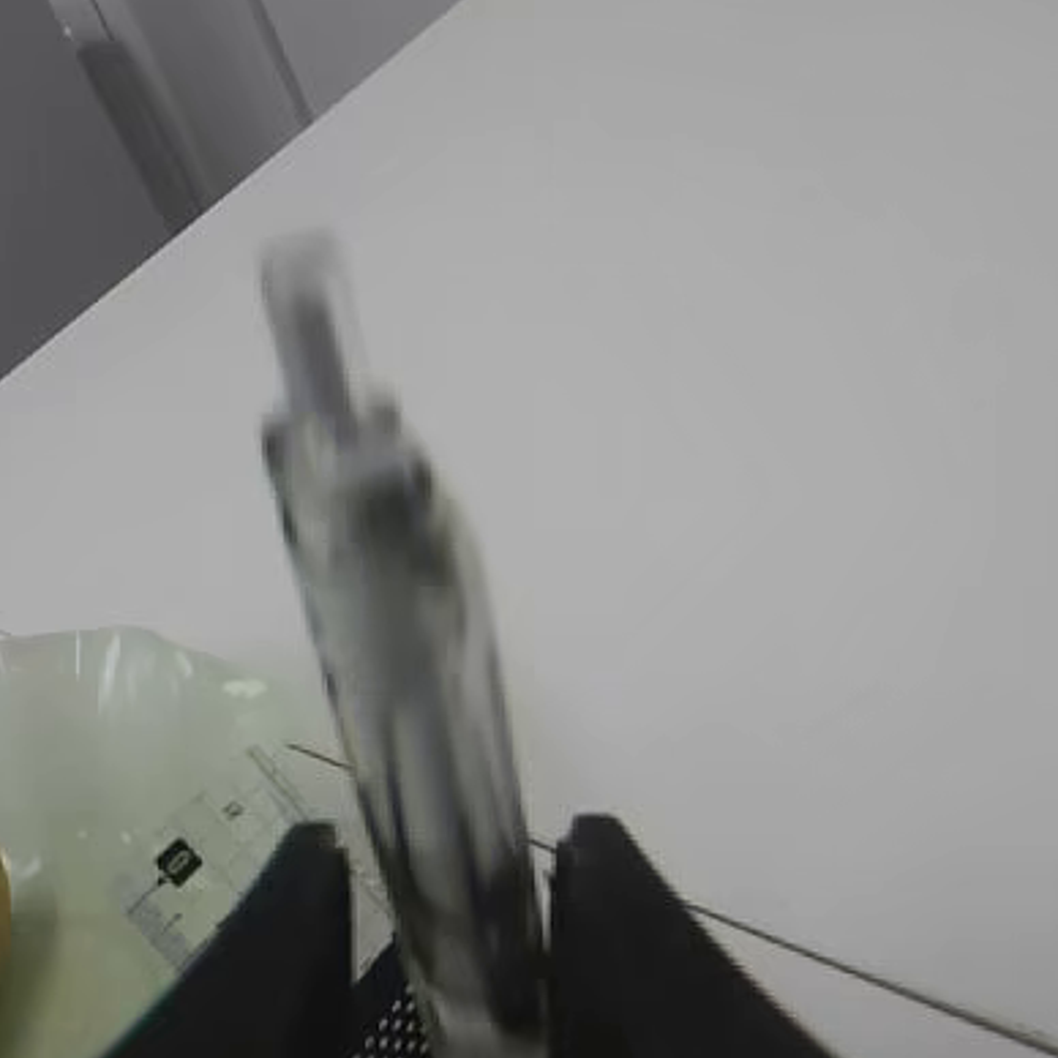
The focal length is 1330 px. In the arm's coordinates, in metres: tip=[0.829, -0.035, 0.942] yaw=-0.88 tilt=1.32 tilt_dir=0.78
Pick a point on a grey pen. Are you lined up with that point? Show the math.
Grey pen: pixel (486, 944)
Going straight down, the gripper lands at: (440, 859)
Offset right in the image ≈ 0.004 m
Offset up in the image ≈ -0.009 m
Image right, in the arm's axes = (cos(yaw), sin(yaw)) = (cos(-0.88), sin(-0.88)) = (0.637, -0.771)
Image up, in the arm's axes = (-sin(yaw), cos(yaw)) = (0.771, 0.637)
Move = offset right × image right + offset up × image up = 0.004 × (0.637, -0.771) + (-0.009) × (0.771, 0.637) = (-0.004, -0.009) m
Target = tip + move = (0.829, -0.035) + (-0.004, -0.009) = (0.825, -0.044) m
Length of the move = √((-0.004)² + (-0.009)²) = 0.010 m
Lined up (within 0.02 m)? 0.010 < 0.02, so yes
